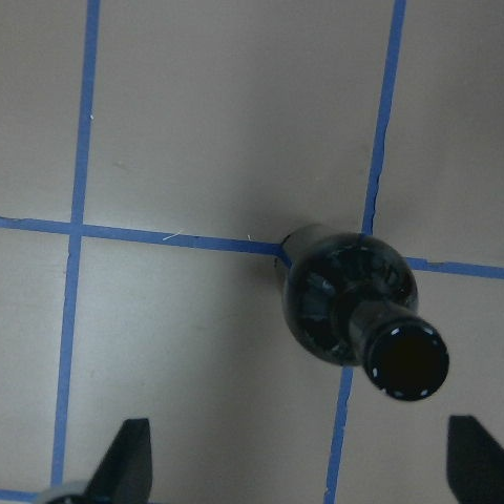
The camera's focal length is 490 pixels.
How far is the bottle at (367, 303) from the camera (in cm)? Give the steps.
Physical span ≈ 6.9 cm
Edge pixels: (335, 364), (395, 251)
Span in pixels = √((395 - 335)² + (364 - 251)²) = 128 px
Distance = focal length · physical span / span in pixels = 490 · 6.9 / 128 = 26.4 cm
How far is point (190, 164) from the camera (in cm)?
40.1
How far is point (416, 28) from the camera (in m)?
0.394
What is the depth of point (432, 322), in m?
0.421
